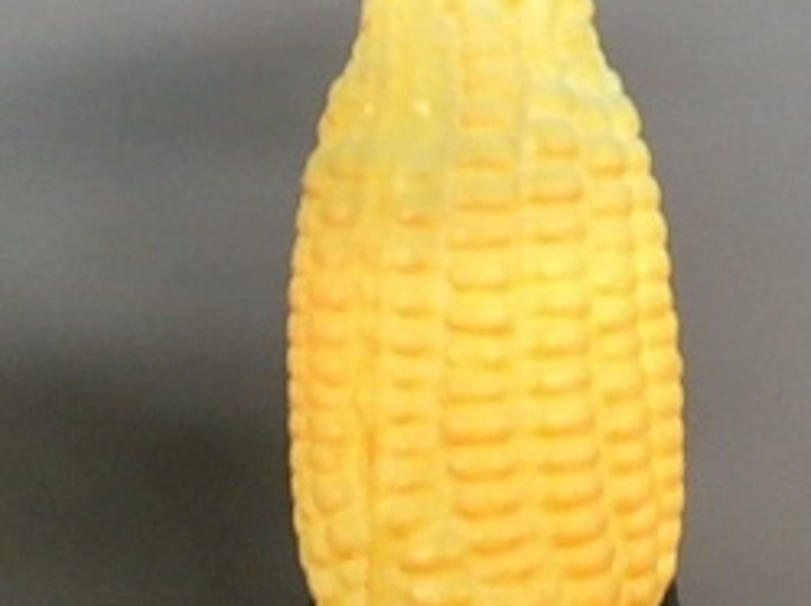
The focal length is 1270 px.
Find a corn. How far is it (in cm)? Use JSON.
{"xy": [483, 301], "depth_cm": 11.3}
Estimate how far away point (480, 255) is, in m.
0.11
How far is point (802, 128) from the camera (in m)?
0.33
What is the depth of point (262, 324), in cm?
34.7
